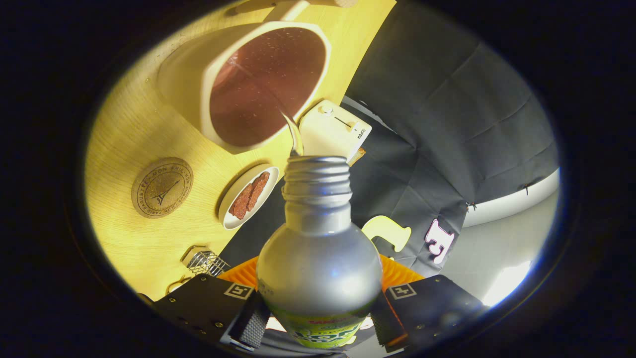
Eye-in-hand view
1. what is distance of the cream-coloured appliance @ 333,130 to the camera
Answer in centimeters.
33.3 centimeters
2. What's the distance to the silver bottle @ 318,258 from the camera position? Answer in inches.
2.6 inches
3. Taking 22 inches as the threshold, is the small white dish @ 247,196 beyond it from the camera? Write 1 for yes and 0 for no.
0
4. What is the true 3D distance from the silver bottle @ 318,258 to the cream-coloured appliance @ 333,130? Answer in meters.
0.319 meters
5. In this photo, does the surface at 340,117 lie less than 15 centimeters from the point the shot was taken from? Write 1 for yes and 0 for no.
0
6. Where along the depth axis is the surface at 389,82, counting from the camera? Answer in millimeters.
620 millimeters
